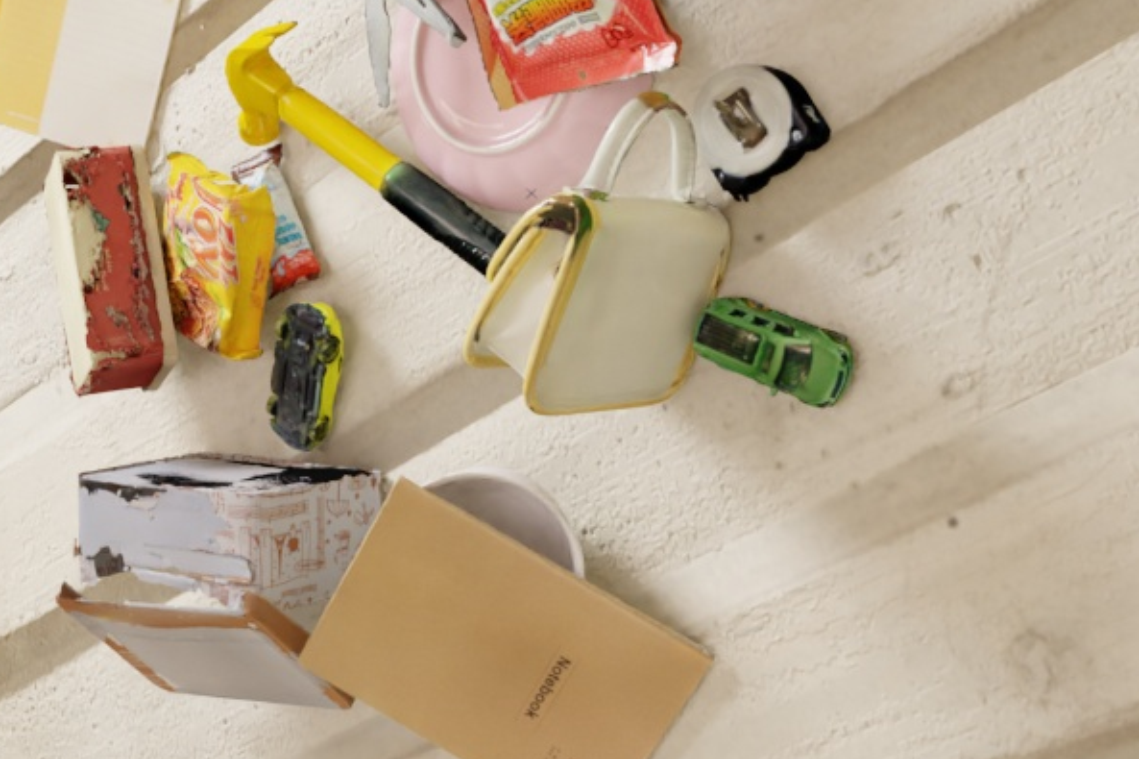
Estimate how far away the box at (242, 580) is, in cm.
115.1
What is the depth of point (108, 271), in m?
1.208
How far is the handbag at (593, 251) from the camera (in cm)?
96.4
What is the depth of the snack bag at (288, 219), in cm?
121.0
